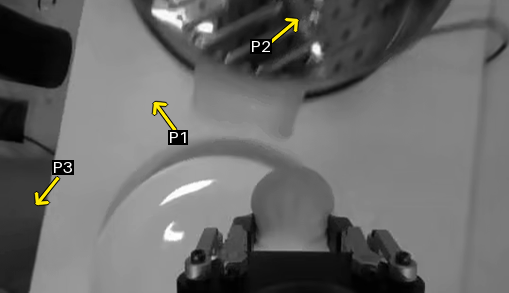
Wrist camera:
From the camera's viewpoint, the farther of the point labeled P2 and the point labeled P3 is the point labeled P3.
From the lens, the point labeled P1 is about 42.3 cm away.
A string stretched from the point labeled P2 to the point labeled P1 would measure 22.5 cm.
